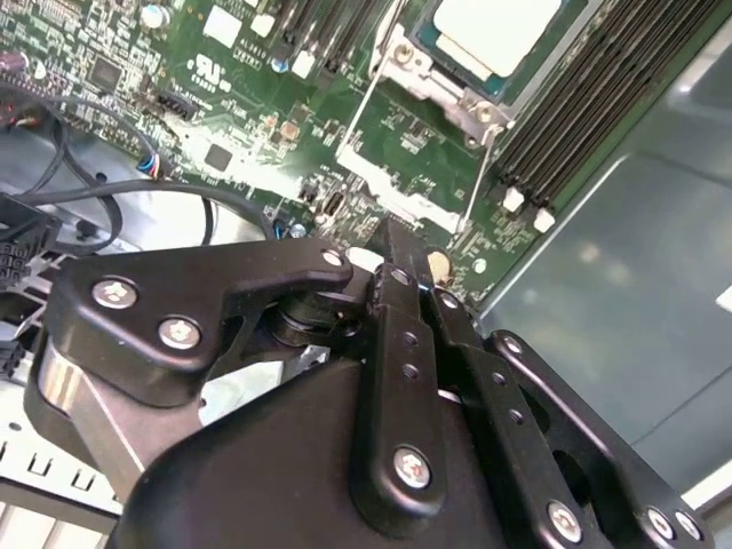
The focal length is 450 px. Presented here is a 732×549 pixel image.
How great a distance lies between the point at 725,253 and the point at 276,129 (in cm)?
18.7

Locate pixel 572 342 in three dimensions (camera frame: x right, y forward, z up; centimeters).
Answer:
(8.9, 19.3, -3.0)

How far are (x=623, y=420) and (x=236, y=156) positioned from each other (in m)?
0.198

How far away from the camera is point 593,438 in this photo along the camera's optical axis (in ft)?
0.319

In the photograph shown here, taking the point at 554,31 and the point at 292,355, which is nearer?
the point at 292,355

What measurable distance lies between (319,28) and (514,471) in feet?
0.619

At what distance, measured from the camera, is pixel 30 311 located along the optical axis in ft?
0.639

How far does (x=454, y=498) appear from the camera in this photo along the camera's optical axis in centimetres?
6.9

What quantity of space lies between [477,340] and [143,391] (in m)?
0.082

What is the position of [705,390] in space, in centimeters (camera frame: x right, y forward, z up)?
(10.4, 13.6, -3.6)

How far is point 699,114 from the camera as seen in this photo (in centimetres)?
19.3

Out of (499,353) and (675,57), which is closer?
(499,353)

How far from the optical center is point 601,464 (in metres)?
0.093

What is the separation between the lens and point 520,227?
24.4cm

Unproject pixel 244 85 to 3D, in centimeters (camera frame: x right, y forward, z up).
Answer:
(-5.5, 20.6, 8.6)

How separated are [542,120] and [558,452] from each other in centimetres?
16.7

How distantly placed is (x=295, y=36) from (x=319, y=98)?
0.097ft

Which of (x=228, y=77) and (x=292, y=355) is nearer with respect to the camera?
(x=292, y=355)

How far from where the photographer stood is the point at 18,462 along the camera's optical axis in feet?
0.654

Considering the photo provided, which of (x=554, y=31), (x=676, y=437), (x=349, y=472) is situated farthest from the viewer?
(x=554, y=31)

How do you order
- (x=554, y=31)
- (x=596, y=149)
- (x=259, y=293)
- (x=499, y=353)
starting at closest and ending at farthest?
1. (x=259, y=293)
2. (x=499, y=353)
3. (x=554, y=31)
4. (x=596, y=149)

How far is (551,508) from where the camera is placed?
0.067 m

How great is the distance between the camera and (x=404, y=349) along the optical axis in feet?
0.288
